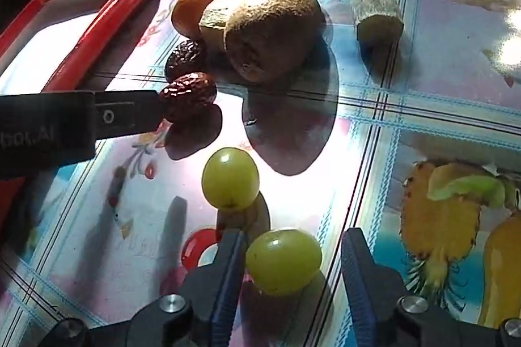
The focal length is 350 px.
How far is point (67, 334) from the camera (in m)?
0.061
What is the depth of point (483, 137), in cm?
14.1
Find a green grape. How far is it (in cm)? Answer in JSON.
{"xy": [230, 181], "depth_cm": 13.2}
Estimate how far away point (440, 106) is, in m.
0.155
